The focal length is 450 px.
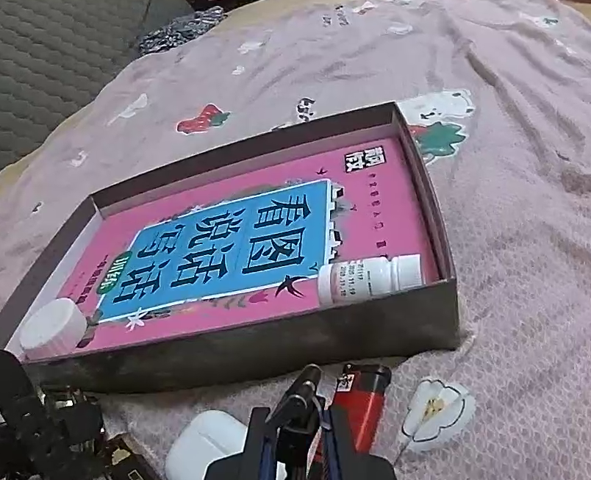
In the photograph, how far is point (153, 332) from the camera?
0.252 m

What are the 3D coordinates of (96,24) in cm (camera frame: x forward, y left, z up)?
(118.3, 60.2, 68.2)

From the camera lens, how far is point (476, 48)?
0.483m

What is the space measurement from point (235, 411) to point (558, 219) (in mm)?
211

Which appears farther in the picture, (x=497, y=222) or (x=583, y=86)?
(x=583, y=86)

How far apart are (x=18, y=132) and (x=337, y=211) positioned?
2.954 ft

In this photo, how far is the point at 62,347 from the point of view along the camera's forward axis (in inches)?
10.26

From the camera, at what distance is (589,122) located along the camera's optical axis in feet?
0.995

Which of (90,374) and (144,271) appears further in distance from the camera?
(144,271)

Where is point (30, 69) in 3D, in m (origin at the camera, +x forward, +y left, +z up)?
(0.929, 0.651, 0.448)

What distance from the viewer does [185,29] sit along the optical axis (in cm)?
137.6

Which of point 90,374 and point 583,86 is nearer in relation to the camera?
point 90,374

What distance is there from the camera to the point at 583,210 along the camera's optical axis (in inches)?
9.40

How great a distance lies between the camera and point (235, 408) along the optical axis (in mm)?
199

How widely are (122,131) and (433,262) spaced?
0.570 meters

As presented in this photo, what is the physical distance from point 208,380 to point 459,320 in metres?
0.124

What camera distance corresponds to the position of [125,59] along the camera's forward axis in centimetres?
128.0
